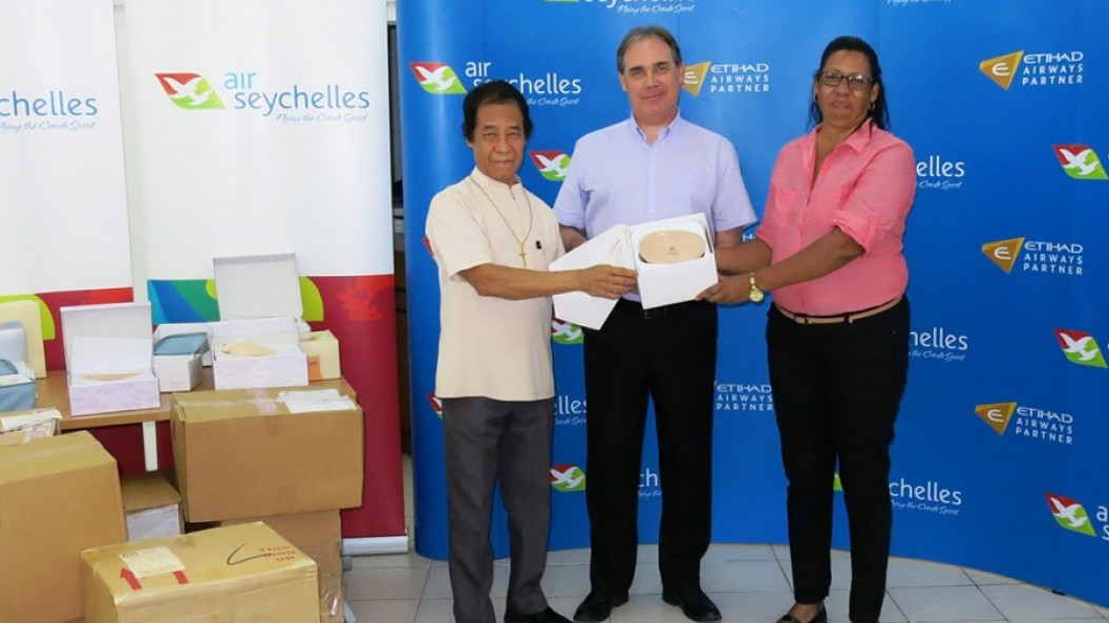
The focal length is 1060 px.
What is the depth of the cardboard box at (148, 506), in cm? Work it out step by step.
Endpoints: (147, 473), (156, 537)
Actual size ≈ 18.2 cm
Apparent size = sqrt((156 - 147)^2 + (537 - 473)^2) = 65 px
Distance from the camera = focal length * actual size / apparent size = 1060 * 18.2 / 65 = 296.8 cm
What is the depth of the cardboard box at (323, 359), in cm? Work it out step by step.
Endpoints: (318, 331), (325, 380)
Actual size ≈ 15.6 cm
Apparent size = sqrt((325 - 318)^2 + (380 - 331)^2) = 49 px
Distance from the camera = focal length * actual size / apparent size = 1060 * 15.6 / 49 = 337.5 cm
